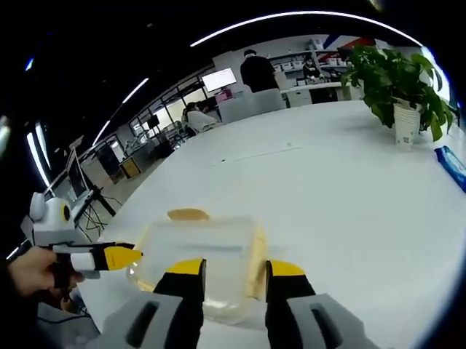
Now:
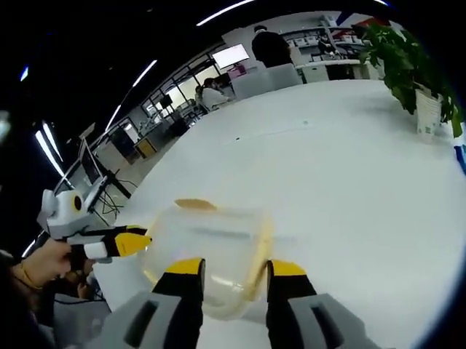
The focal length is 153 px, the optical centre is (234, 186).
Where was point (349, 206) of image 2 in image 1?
[336, 214]
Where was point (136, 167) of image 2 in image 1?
[120, 187]
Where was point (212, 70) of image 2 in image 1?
[199, 93]
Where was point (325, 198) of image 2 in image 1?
[312, 209]
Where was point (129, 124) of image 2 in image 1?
[116, 142]
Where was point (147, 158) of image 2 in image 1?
[131, 178]
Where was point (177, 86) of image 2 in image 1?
[165, 106]
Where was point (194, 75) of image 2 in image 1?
[182, 97]
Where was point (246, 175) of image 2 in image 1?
[234, 193]
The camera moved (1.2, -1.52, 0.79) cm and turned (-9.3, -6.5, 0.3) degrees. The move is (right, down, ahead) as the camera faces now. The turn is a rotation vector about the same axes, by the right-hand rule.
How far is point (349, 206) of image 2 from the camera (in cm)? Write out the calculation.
Same point in image 1: (336, 214)
Lens distortion: too large to triangulate
Depth ≈ 16.1 cm
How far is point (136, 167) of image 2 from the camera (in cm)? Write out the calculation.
Same point in image 1: (120, 187)
Lens distortion: too large to triangulate
Depth ≈ 438.4 cm
